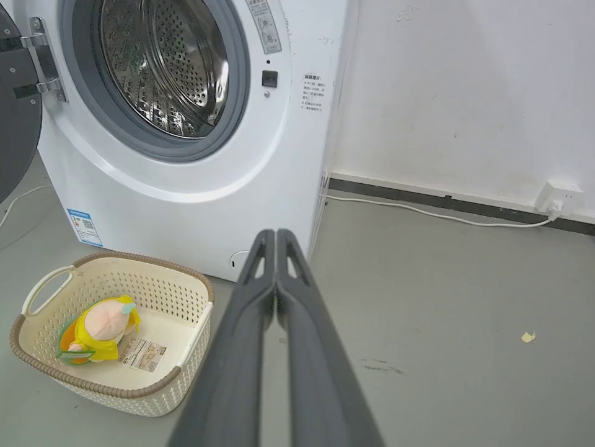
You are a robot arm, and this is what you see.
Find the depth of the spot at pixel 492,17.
I'd estimate 747 mm.
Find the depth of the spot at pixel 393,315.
I'd estimate 723 mm.
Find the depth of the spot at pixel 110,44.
I'd estimate 552 mm.
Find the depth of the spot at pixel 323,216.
I'd estimate 994 mm.
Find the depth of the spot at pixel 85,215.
I'd estimate 682 mm.
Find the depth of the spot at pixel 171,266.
I'd estimate 570 mm.
